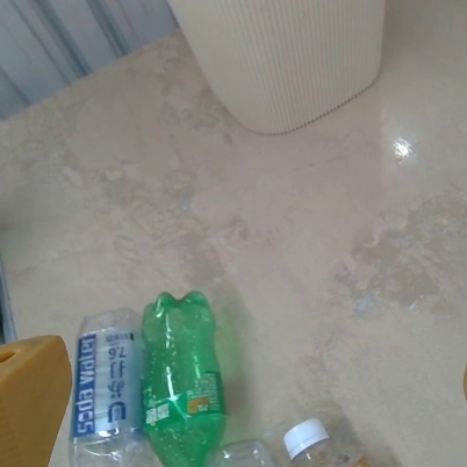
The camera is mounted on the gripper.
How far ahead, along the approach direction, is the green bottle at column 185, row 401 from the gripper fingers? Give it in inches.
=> The green bottle at column 185, row 401: 6.3 in.
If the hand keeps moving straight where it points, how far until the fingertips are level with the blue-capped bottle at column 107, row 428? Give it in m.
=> Approx. 0.150 m.
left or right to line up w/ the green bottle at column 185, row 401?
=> Left, that's it.
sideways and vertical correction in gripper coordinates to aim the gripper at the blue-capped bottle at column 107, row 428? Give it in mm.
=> The gripper should go 117 mm to the left and 233 mm down.
